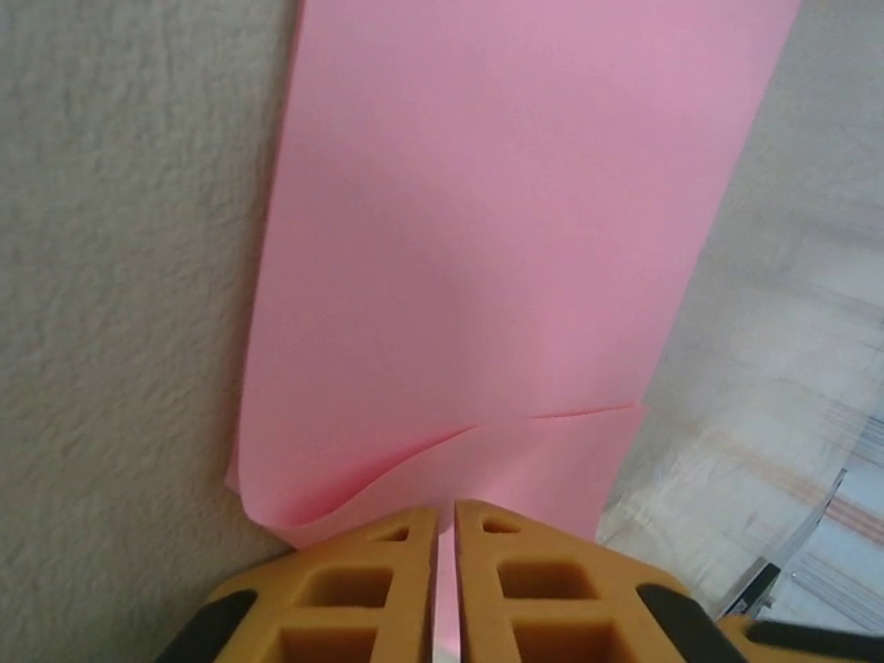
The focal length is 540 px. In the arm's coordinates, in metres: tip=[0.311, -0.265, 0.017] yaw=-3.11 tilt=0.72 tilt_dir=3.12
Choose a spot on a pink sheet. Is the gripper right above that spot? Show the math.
Pink sheet: at (504, 169)
Where the gripper would land: (435, 519)
Gap right in the image ≈ 0.011 m
Gap up in the image ≈ 0.059 m
Image right, in the arm's axes = (cos(yaw), sin(yaw)) = (cos(-3.11), sin(-3.11)) = (-1.000, -0.032)
Image up, in the arm's axes = (-sin(yaw), cos(yaw)) = (0.032, -1.000)
Move = gap right * image right + gap up * image up = 0.011 * (-1.000, -0.032) + 0.059 * (0.032, -1.000) = (-0.009, -0.059) m
New position = tip + move = (0.311, -0.265) + (-0.009, -0.059) = (0.302, -0.324) m
Length of the move = sqrt((-0.009)^2 + (-0.059)^2) = 0.060 m
Lined up (within 0.02 m)? 0.060 >= 0.02, so no
